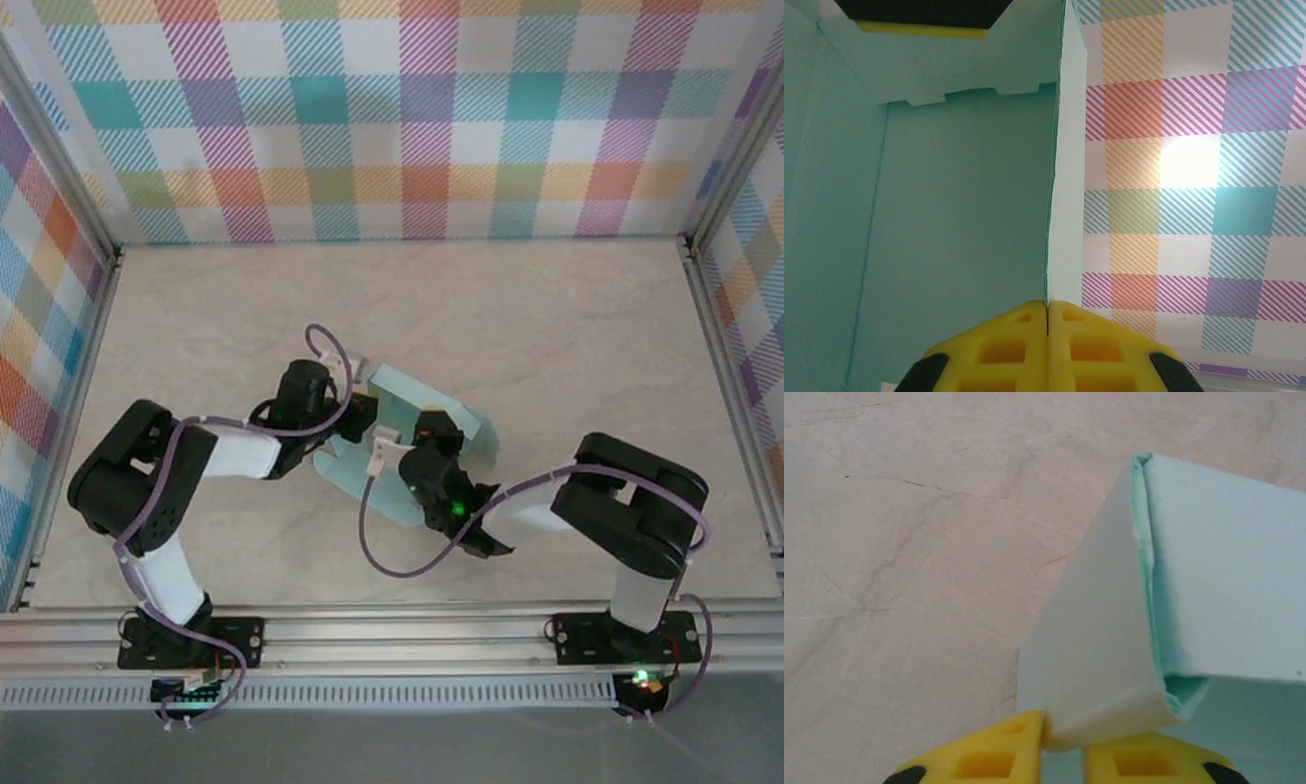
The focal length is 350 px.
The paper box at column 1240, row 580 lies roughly 2.4 in from the fingertips.
